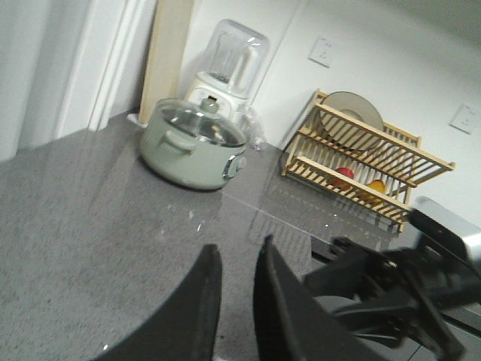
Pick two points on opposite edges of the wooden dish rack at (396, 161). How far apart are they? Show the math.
True span ≈ 44.0 cm
Edges: (297, 129), (414, 186)
Apparent span = √((414 - 297)² + (186 - 129)²) = 130 px
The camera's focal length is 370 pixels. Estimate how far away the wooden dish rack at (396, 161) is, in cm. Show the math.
Distance from the camera = focal length · true span / apparent span = 370 · 44.0 / 130 = 125.2 cm
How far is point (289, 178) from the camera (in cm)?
123.6
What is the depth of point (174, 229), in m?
0.73
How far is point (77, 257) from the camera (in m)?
0.57
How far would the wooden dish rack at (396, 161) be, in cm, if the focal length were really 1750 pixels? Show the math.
Distance from the camera = focal length · true span / apparent span = 1750 · 44.0 / 130 = 592.3 cm
